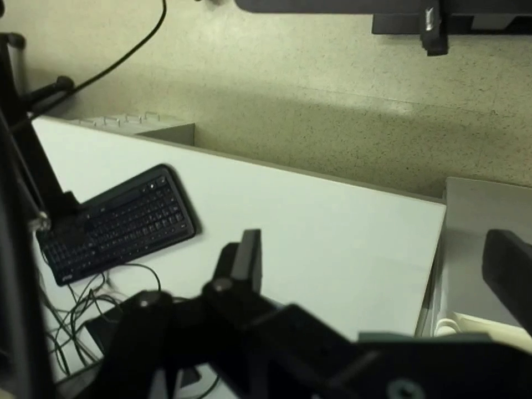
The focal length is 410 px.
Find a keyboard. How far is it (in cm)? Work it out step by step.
Location: (124, 225)
Endpoints: (100, 194), (131, 260)
Span in pixels = sqrt((131 - 100)**2 + (260 - 194)**2) = 73 px
True span ~ 16.4 cm
Distance from the camera = focal length * true span / span in pixels = 410 * 16.4 / 73 = 92.1 cm
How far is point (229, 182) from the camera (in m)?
0.785
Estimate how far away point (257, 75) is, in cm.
157.0
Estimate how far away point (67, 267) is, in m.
1.003
